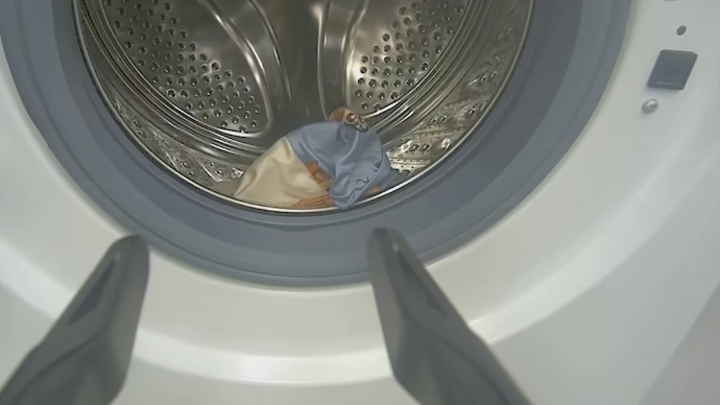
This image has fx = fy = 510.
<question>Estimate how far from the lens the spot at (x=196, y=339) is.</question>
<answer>0.362 meters</answer>
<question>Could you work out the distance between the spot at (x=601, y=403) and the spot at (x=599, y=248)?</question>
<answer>0.156 meters</answer>
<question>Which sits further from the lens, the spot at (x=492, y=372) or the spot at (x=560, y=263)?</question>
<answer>The spot at (x=560, y=263)</answer>
